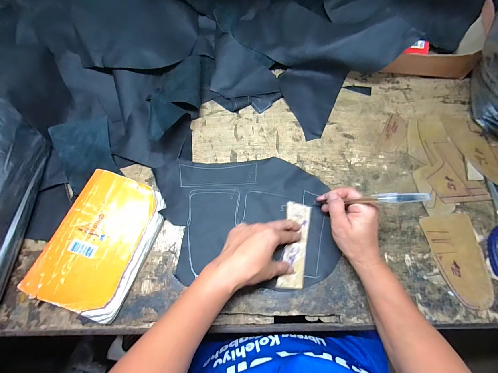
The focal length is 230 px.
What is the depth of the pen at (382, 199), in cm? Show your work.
Opposite edges: (344, 201), (431, 198)
Physical span parallel to the image plane ≈ 11.6 cm
Span in the image = √((431 - 344)² + (201 - 198)²) = 87 px
Distance from the camera = focal length · physical span / span in the image = 230 · 11.6 / 87 = 30.7 cm
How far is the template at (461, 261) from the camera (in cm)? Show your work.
Opposite edges: (441, 214), (480, 310)
Physical span parallel to the image plane ≈ 15.5 cm
Span in the image = √((480 - 441)² + (310 - 214)²) = 104 px
Distance from the camera = focal length · physical span / span in the image = 230 · 15.5 / 104 = 34.3 cm
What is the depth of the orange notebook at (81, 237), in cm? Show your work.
Opposite edges: (128, 178), (62, 308)
Physical span parallel to the image plane ≈ 22.6 cm
Span in the image = √((128 - 62)² + (308 - 178)²) = 146 px
Distance from the camera = focal length · physical span / span in the image = 230 · 22.6 / 146 = 35.6 cm
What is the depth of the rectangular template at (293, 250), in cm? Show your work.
Opposite edges: (300, 203), (288, 289)
Physical span parallel to the image plane ≈ 13.5 cm
Span in the image = √((300 - 288)² + (289 - 203)²) = 87 px
Distance from the camera = focal length · physical span / span in the image = 230 · 13.5 / 87 = 35.7 cm
